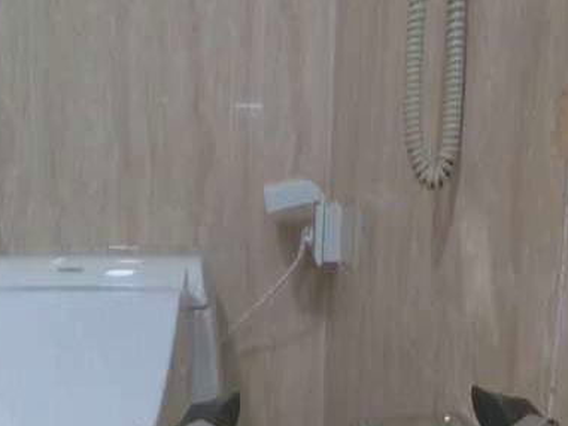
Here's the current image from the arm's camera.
Along the viewing direction, how far away is the surface at (137, 94)? Report lengths in m.

0.832 m.

Please report the distance between the lens and the surface at (224, 234). Report lengths in m.

0.837 m.

What's the depth to the surface at (154, 94)? Report lengths in m.

0.833 m.

In this picture, how far from the camera is the surface at (252, 103)? Report lengths in m.

0.844 m.

How far away does the surface at (127, 212) sit from the point where this was shot? Report lengths in m.

0.827 m.

